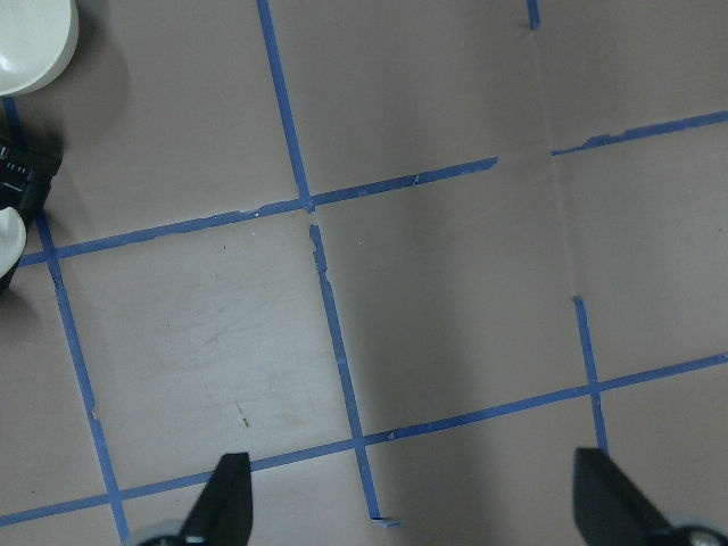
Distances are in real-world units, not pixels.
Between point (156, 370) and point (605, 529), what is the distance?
1.494 ft

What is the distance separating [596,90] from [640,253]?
16.3cm

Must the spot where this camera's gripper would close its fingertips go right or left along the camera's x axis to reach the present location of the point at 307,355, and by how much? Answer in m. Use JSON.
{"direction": "left", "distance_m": 0.070}

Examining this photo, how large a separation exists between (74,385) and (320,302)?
9.60 inches

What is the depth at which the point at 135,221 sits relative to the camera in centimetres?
48.7

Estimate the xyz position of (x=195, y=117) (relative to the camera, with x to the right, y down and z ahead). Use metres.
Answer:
(-0.157, -0.144, 0.482)

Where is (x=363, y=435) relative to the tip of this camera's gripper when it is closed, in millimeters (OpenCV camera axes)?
(-16, 100, 358)

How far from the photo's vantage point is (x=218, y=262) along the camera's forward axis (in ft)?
1.623

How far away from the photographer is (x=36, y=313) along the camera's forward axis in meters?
0.489

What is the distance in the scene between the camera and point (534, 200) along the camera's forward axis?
1.662ft

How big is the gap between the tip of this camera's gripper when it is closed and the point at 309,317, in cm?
35.1

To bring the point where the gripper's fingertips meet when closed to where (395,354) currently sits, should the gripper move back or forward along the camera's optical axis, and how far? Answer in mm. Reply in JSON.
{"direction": "forward", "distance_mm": 352}

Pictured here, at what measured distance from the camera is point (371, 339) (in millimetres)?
509

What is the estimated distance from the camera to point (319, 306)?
504mm

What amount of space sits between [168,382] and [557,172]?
16.63 inches

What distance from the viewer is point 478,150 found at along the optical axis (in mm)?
499

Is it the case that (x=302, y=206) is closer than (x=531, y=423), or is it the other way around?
(x=302, y=206)

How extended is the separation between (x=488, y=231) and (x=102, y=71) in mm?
383

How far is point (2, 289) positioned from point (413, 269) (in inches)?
14.93

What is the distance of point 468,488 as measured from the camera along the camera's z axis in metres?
0.529

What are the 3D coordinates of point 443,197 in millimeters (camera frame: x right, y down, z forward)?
(72, -74, 501)

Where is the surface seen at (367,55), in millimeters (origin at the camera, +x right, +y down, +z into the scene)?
(1, -203, 486)

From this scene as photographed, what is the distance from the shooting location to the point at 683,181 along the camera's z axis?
51.5 cm

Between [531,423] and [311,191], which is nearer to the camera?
[311,191]
